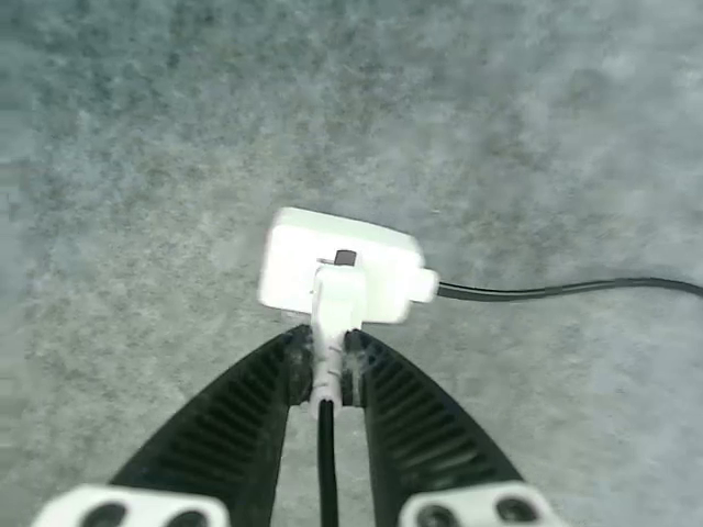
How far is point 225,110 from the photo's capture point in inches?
5.97

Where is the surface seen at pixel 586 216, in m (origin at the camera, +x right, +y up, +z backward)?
(0.077, 0.016, -0.172)

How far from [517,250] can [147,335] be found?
0.141 m

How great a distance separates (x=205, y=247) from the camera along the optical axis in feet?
0.566

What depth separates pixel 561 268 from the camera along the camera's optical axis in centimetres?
18.1

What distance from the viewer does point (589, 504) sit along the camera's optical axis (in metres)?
0.242

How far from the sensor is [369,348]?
123mm

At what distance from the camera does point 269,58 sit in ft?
0.477

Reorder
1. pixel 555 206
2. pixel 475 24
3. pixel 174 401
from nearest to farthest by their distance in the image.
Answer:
pixel 475 24, pixel 555 206, pixel 174 401

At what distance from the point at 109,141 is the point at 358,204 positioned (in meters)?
0.080

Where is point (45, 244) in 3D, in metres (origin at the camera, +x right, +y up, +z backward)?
(-0.108, 0.007, -0.170)

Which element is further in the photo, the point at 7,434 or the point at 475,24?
the point at 7,434

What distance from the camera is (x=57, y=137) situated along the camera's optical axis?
0.154 meters

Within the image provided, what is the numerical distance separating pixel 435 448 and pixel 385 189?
9.5 cm

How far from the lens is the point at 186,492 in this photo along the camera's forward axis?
7.8cm

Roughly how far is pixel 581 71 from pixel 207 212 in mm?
126

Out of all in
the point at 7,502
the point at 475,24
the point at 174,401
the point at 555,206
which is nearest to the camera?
the point at 475,24

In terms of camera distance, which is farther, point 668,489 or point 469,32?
point 668,489

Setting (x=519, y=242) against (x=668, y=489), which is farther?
(x=668, y=489)

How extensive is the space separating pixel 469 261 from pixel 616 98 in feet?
0.226

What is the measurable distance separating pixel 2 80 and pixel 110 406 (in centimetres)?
12.6

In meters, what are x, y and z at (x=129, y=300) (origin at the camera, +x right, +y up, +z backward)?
(-0.085, -0.013, -0.181)

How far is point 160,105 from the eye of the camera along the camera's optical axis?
0.150 metres
